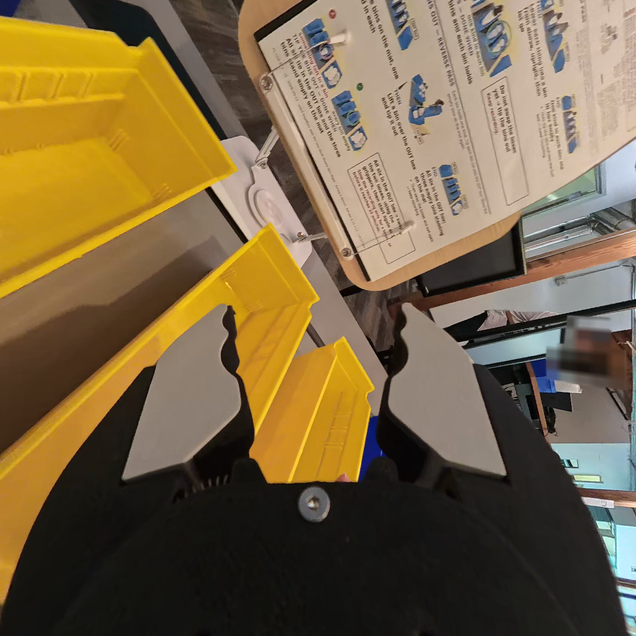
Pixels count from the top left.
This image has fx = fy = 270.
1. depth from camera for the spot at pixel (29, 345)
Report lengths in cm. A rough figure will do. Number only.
19
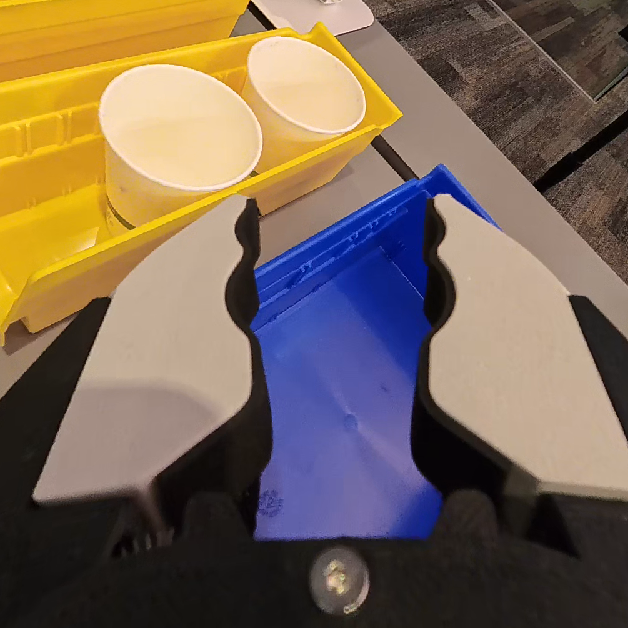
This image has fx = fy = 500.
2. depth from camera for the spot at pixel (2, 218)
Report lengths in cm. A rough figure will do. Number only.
33
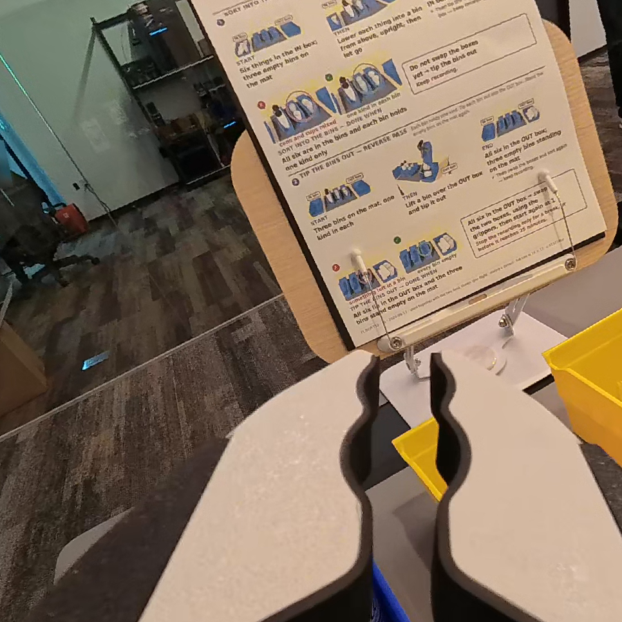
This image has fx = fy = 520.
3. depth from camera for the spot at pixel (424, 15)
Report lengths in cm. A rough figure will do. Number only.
50
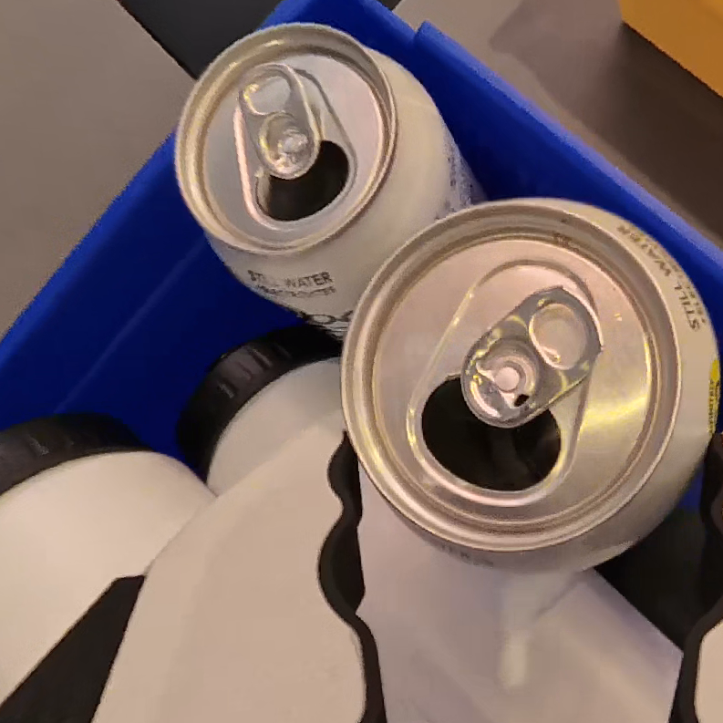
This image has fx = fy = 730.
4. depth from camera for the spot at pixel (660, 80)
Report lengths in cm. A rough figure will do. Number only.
28
